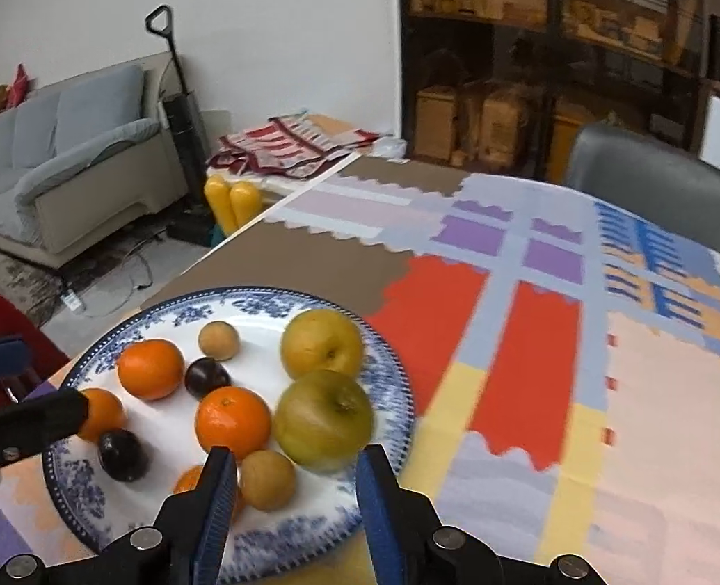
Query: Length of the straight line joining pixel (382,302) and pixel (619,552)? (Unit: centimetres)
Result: 23.5
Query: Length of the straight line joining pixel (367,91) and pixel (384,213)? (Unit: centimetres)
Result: 123.1
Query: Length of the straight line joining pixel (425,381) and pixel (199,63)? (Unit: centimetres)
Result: 194.0
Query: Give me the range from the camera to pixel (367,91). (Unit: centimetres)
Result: 148.5
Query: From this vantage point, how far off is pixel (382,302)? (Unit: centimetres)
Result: 32.3
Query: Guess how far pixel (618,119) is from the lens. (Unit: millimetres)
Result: 993
